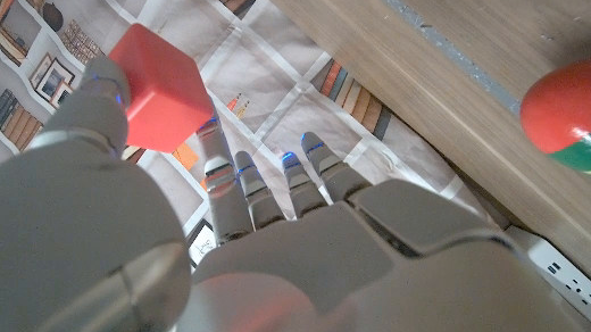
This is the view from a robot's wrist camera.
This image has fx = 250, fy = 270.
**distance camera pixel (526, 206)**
40.9 centimetres.

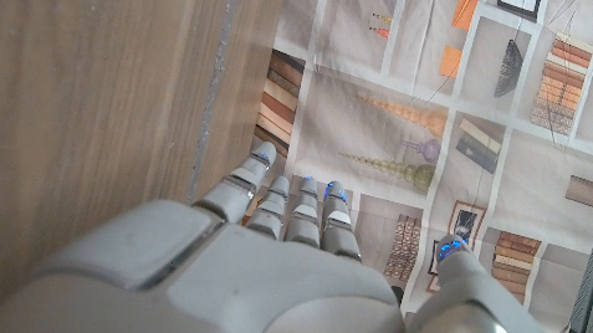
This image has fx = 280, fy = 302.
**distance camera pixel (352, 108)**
55.3 centimetres.

